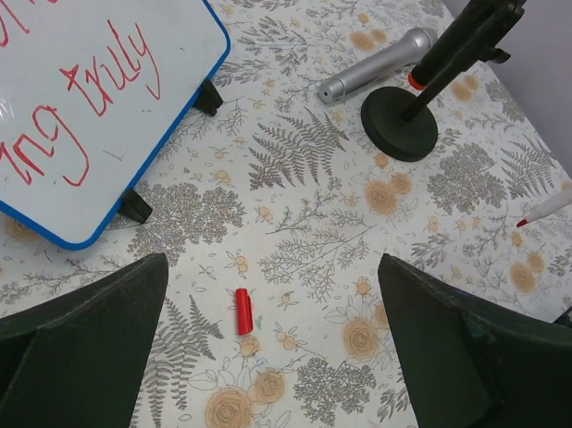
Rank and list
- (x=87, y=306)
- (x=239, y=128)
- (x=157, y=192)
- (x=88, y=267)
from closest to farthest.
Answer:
(x=87, y=306) → (x=88, y=267) → (x=157, y=192) → (x=239, y=128)

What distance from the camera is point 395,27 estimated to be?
60.1cm

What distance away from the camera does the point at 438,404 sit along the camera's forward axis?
0.318 ft

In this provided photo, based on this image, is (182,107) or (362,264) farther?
(362,264)

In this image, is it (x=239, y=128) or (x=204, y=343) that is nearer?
(x=204, y=343)

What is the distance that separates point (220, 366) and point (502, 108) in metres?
0.600

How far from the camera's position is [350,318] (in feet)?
1.224

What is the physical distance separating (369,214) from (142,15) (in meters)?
0.314

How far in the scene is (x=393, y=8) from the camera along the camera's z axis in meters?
0.620

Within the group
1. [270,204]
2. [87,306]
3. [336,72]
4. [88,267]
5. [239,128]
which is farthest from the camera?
[336,72]

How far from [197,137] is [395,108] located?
27.1 cm

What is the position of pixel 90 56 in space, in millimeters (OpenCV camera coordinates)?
(-163, -131, 298)

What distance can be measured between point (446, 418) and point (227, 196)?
31.3 cm

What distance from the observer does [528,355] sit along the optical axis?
2.48 inches

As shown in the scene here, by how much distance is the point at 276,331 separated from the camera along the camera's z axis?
0.342m

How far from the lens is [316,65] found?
1.647 feet

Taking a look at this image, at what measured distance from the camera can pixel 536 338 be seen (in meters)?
0.066

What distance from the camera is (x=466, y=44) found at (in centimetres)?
38.7

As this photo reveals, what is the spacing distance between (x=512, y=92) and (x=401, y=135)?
0.348 m

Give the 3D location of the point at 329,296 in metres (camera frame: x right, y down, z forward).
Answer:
(0.045, 0.085, 0.375)

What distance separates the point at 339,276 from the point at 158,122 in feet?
0.790

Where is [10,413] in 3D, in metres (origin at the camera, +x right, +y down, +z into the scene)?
(-0.050, 0.036, 0.064)

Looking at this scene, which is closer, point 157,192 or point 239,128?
point 157,192
